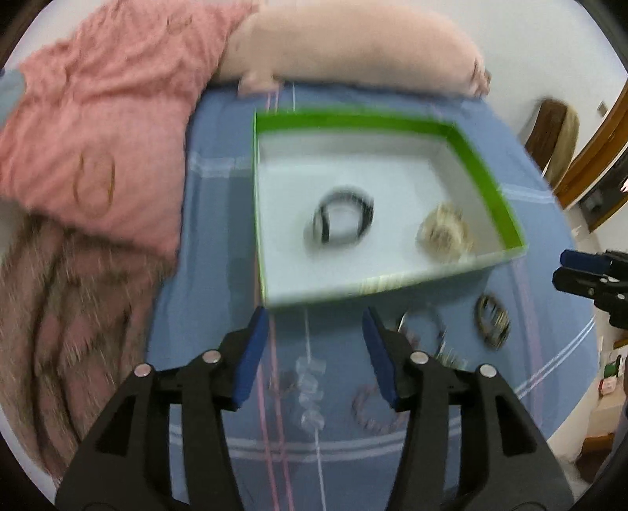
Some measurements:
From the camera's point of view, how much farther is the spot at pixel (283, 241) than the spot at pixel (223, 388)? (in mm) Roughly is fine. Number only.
184
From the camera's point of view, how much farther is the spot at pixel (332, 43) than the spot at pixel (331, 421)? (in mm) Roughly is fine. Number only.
134
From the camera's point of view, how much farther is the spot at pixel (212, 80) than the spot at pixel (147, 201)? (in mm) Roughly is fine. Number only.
170
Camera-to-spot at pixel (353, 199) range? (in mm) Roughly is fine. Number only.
259
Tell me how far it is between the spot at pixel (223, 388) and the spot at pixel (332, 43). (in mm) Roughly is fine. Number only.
487
